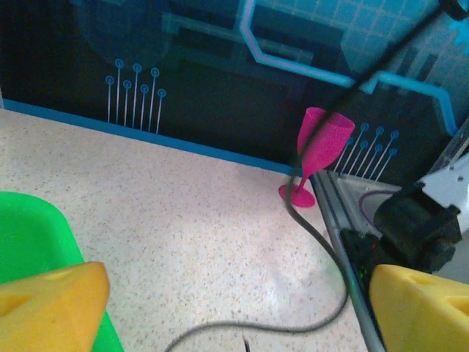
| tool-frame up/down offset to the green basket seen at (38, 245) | 100 millimetres down |
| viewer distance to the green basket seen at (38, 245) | 257 millimetres |
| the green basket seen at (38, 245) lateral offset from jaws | 182 millimetres to the left |
